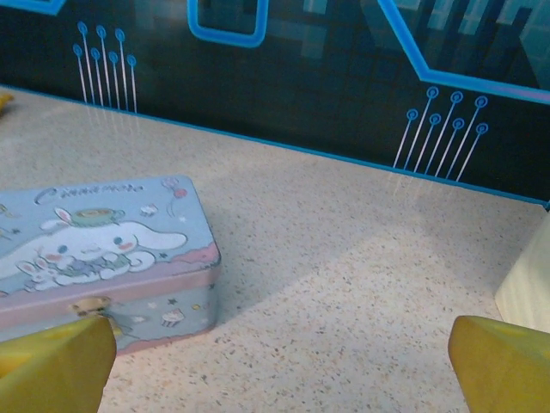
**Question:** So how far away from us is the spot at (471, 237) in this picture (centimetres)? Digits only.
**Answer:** 43.1

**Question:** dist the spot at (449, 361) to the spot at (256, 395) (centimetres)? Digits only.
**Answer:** 16.3

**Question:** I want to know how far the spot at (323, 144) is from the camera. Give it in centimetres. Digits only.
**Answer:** 60.8

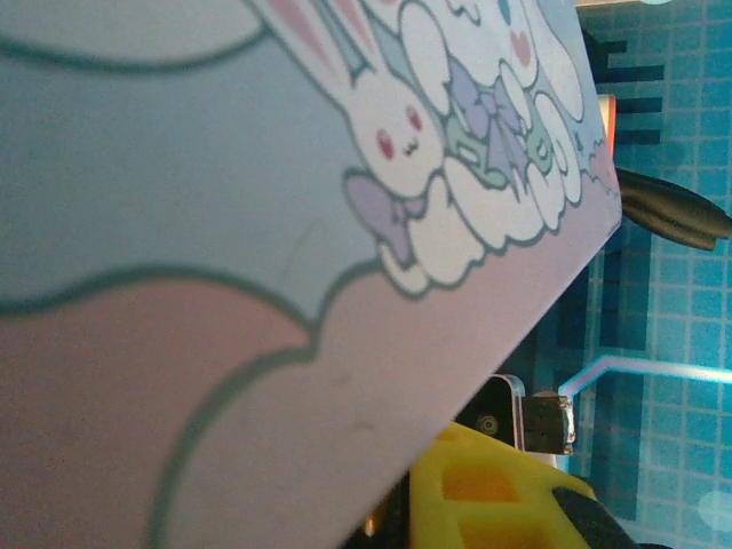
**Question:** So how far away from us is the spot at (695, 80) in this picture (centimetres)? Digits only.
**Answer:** 55.5

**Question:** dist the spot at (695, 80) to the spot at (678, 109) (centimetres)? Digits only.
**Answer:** 4.0

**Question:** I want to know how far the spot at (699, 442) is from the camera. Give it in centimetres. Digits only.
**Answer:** 51.8

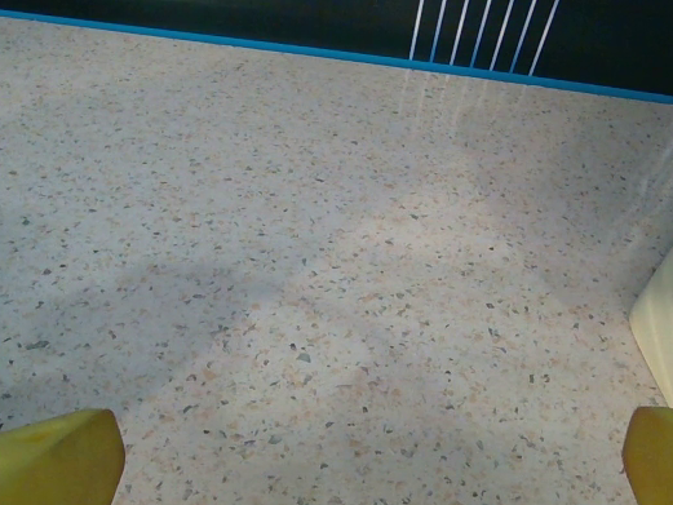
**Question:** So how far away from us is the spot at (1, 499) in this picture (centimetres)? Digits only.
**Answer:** 6.9

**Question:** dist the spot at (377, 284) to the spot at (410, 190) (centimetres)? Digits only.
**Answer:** 7.8

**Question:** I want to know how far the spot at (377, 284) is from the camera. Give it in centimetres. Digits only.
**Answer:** 23.6

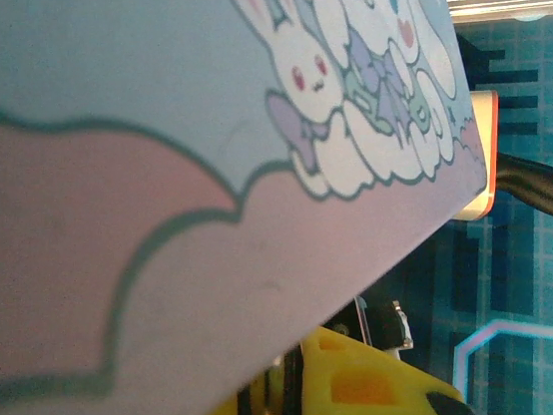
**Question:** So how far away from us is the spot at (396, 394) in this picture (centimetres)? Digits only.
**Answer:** 6.4

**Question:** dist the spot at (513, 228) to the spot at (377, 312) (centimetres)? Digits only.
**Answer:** 46.0

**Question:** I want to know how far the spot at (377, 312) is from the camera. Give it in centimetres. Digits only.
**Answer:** 20.4

